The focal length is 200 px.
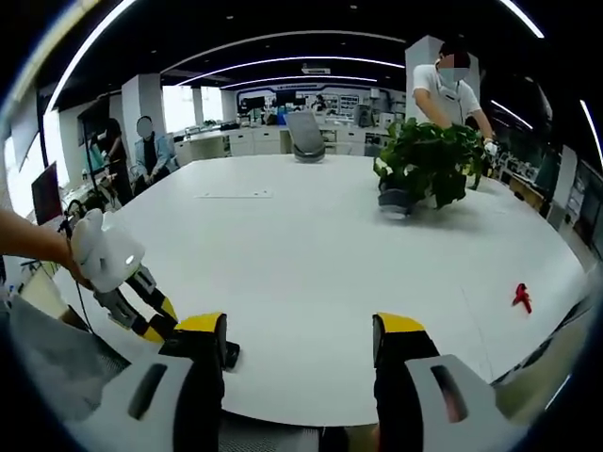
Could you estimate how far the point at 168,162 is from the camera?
5.980 feet

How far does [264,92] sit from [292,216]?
19.124 feet

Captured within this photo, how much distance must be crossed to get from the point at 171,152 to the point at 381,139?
2.70m

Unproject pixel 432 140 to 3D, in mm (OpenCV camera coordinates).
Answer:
(357, -230, 411)

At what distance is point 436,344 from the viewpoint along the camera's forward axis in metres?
0.21

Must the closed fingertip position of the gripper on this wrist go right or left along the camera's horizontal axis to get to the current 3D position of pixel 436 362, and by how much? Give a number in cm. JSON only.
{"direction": "right", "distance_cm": 4.5}

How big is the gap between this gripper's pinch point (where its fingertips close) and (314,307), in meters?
0.18

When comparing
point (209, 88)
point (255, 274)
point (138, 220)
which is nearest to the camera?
point (255, 274)

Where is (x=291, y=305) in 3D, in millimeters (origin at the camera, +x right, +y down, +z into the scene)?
(-14, 126, 299)

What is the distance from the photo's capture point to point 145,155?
5.470 feet

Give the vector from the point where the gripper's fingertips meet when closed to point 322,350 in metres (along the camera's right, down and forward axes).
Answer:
(0.019, 0.114, 0.104)

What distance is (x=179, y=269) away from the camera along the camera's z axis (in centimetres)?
36.2

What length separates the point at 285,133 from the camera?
2491 millimetres

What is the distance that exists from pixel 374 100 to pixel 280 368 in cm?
560.9

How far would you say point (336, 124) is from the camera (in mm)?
2526

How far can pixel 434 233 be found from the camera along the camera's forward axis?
441mm

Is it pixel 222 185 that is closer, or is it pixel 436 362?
pixel 436 362

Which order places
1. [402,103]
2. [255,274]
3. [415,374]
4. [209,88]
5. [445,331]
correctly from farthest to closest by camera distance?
[209,88] → [402,103] → [255,274] → [445,331] → [415,374]

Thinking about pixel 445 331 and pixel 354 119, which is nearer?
pixel 445 331

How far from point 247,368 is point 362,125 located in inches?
128.14

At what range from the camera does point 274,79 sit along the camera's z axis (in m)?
4.56

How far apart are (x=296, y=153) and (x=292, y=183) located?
322 millimetres

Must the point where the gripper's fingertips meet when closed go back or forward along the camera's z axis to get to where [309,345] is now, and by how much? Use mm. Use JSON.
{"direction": "forward", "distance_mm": 112}

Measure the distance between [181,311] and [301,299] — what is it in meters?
0.21

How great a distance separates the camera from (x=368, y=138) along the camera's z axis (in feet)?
7.72

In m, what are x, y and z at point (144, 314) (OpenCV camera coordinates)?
(-0.286, 0.163, 0.254)

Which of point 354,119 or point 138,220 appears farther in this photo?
point 354,119
